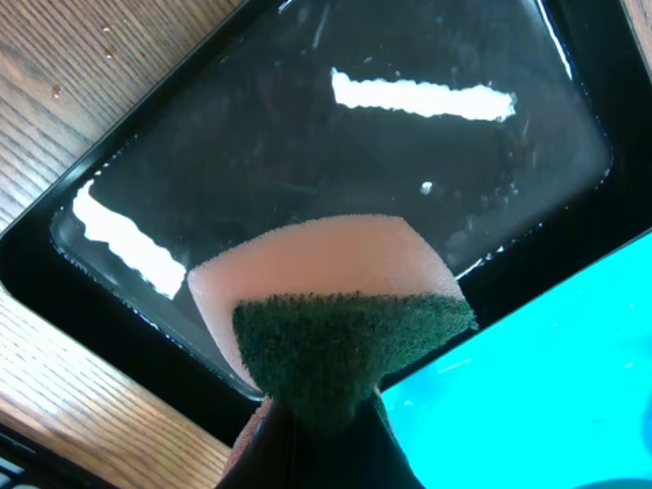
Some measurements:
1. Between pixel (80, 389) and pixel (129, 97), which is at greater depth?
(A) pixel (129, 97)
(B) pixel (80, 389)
B
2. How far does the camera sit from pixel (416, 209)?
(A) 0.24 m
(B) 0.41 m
A
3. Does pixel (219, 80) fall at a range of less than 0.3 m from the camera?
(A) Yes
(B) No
A
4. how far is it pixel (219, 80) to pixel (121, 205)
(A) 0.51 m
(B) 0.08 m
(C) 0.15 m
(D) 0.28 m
B
